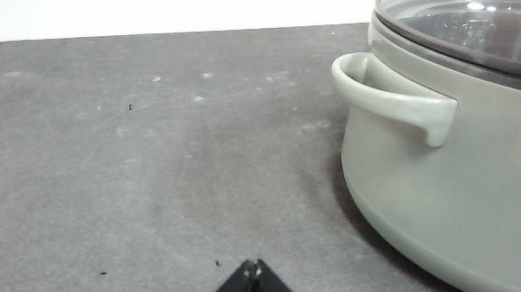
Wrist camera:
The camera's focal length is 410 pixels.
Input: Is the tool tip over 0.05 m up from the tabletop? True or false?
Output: true
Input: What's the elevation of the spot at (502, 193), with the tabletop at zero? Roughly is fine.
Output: 0.09 m
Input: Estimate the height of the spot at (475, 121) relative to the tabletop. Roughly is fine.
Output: 0.12 m
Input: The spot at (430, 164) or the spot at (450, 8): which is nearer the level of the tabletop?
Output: the spot at (430, 164)
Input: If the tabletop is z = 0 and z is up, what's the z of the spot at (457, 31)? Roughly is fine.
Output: 0.11 m
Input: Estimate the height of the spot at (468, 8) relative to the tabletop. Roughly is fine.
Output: 0.12 m
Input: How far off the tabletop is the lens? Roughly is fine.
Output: 0.20 m
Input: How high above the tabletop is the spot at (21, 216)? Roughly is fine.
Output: 0.00 m
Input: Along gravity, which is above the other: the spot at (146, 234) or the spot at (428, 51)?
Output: the spot at (428, 51)
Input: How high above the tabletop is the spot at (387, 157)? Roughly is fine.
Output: 0.07 m
